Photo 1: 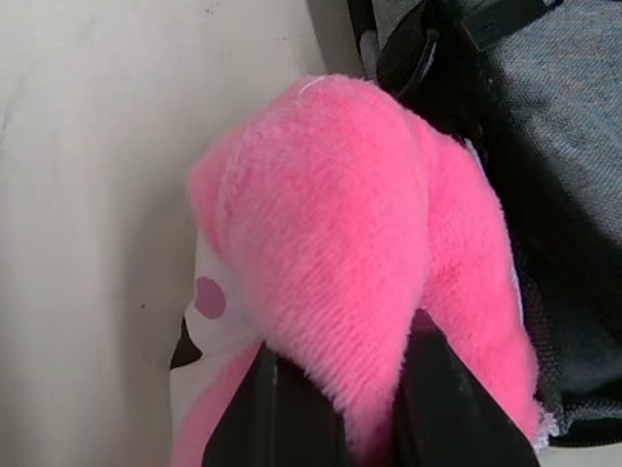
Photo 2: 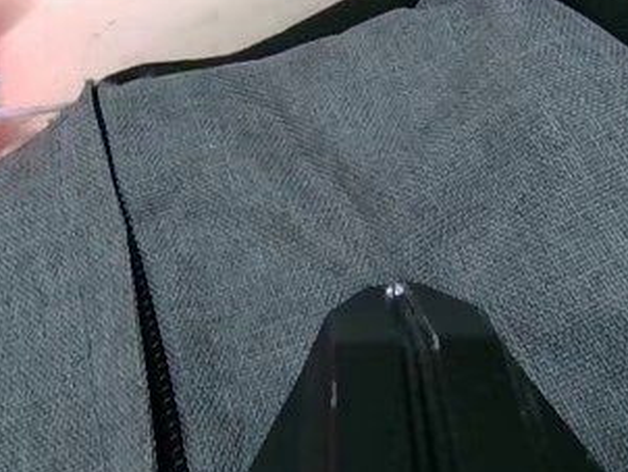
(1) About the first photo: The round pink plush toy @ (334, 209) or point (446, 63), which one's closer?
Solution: the round pink plush toy @ (334, 209)
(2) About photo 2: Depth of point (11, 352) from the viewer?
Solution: 4.3 inches
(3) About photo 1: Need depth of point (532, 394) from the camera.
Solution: 4.1 inches
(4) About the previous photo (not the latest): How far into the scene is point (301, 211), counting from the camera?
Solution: 2.8 inches
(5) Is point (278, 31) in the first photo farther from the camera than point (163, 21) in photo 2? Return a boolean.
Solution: false
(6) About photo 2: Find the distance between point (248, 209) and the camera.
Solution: 4.5 inches
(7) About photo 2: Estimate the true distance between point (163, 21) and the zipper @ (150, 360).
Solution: 4.0 inches
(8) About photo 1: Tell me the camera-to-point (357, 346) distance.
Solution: 2.6 inches
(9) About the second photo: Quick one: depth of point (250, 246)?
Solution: 4.3 inches
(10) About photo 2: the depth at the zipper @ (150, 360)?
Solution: 4.1 inches
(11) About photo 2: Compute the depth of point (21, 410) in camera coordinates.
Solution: 4.1 inches
